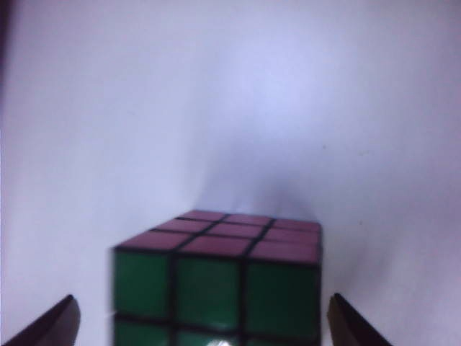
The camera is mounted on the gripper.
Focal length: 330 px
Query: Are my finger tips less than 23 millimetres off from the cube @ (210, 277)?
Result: Yes
